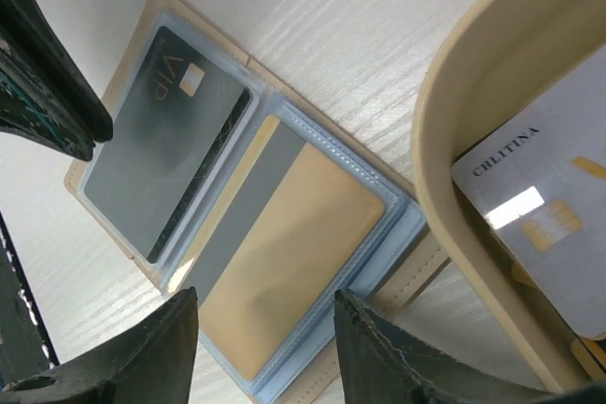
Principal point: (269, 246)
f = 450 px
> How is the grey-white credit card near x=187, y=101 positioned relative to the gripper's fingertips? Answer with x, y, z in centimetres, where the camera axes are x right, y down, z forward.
(-3.1, -7.5, 3.0)
